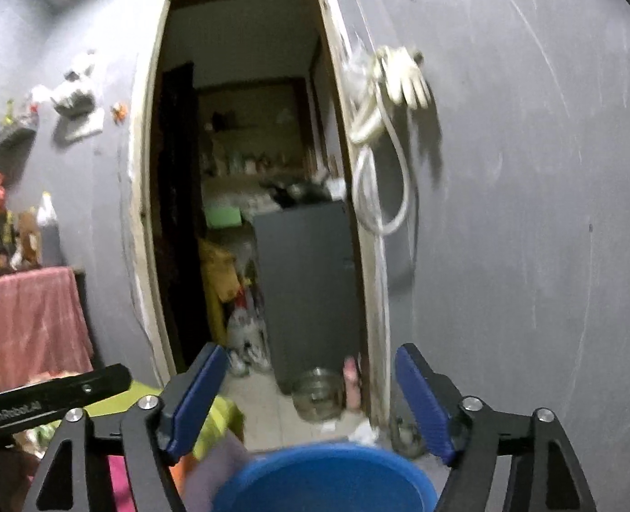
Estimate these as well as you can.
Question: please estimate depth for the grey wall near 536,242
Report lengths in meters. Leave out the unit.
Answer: 0.362

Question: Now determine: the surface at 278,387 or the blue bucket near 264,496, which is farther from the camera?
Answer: surface at 278,387

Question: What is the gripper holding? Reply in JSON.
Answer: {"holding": null}

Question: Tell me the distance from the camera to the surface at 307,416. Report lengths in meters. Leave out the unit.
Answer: 0.972

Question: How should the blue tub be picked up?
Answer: Grip its rim and keep it level.

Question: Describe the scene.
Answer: A doorway in a grey-walled room opens into a cluttered space with a dark grey cabinet-like object, shelves and a metal pot on the floor. Gloves and a pale hose hang on the wall to the right of the door, and a pink cloth covers a surface on the left. A round blue tub sits in front, between the gripper's jaws.

